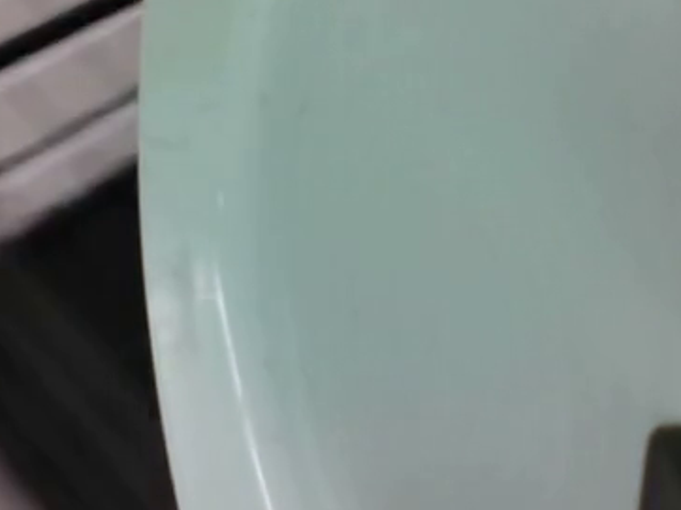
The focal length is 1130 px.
1. Please determine whether point x=266, y=343 is closer to the camera than point x=102, y=320. Answer in JSON.
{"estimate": true}
